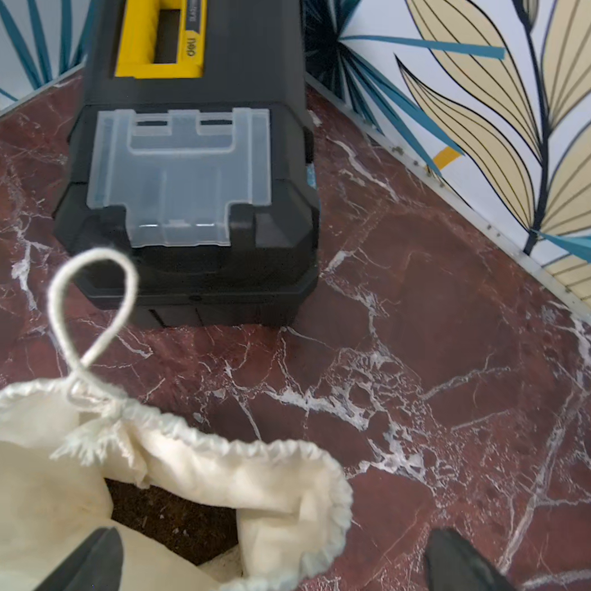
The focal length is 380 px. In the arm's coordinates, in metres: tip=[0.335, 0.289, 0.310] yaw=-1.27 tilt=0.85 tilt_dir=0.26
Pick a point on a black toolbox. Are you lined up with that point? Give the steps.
Black toolbox: at (191, 176)
Spot straight below the gripper: (260, 509)
Gap right in the picture ≈ -0.055 m
Gap up in the picture ≈ 0.209 m
Picture right, in the arm's axes = (cos(yaw), sin(yaw)) = (cos(-1.27), sin(-1.27)) = (0.296, -0.955)
Picture up, in the arm's axes = (-sin(yaw), cos(yaw)) = (0.955, 0.296)
Move = gap right · picture right + gap up · picture up = -0.055 · (0.296, -0.955) + 0.209 · (0.955, 0.296) = (0.183, 0.114) m
Target = tip + move = (0.335, 0.289) + (0.183, 0.114) = (0.518, 0.403) m
Distance to move = √(0.183² + 0.114²) = 0.216 m
Lined up (within 0.02 m)? 0.216 ≥ 0.02, so no
